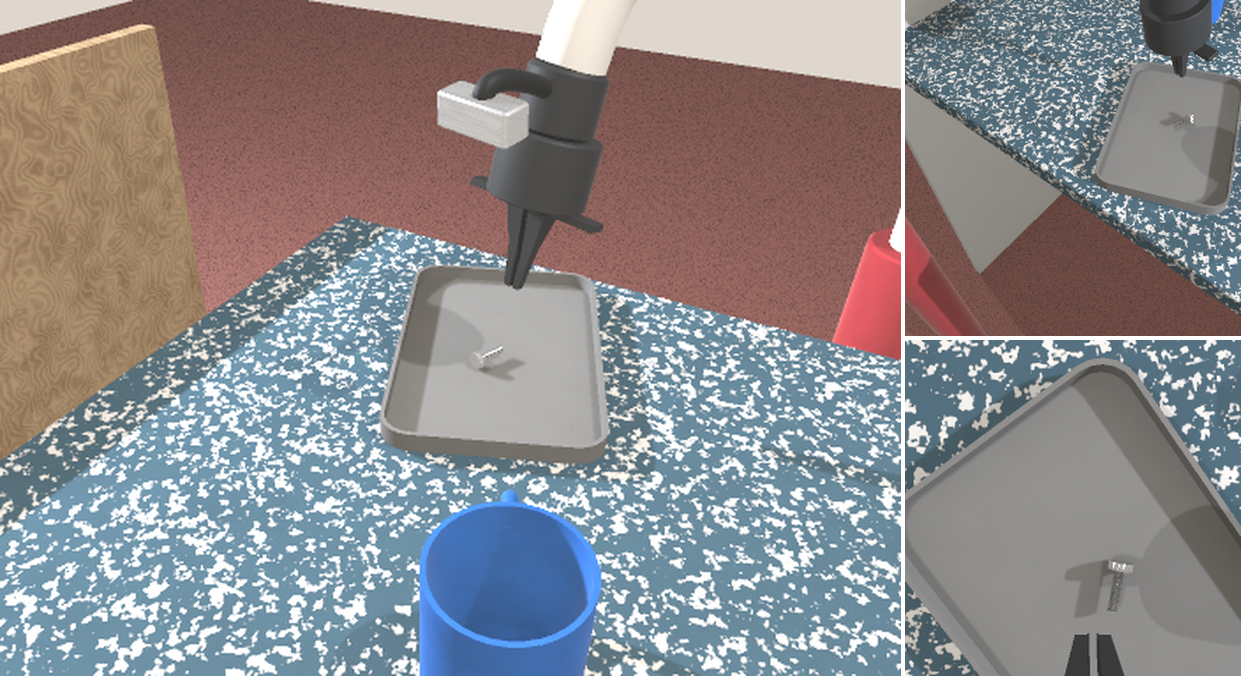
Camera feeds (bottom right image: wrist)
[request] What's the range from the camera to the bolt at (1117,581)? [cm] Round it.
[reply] 21 cm
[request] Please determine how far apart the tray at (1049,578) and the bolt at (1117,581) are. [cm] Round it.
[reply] 4 cm
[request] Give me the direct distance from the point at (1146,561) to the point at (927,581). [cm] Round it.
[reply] 13 cm
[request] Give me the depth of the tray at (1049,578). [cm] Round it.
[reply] 22 cm
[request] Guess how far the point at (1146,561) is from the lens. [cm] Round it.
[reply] 22 cm
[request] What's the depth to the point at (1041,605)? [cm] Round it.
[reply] 22 cm
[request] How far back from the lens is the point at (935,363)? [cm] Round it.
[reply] 22 cm
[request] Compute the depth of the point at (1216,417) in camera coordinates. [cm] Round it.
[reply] 22 cm
